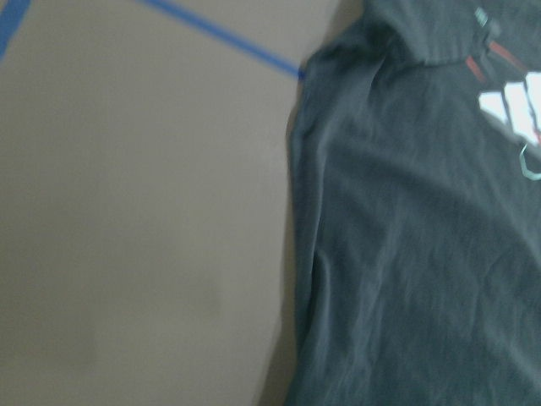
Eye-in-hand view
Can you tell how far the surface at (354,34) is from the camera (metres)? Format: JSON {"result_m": 0.297}
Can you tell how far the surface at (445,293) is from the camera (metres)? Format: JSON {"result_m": 0.289}
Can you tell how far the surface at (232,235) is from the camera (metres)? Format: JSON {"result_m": 0.229}
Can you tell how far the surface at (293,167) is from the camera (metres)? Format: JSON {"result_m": 0.257}
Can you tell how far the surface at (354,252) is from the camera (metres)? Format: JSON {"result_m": 0.261}
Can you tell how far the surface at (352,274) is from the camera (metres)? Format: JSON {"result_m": 0.256}
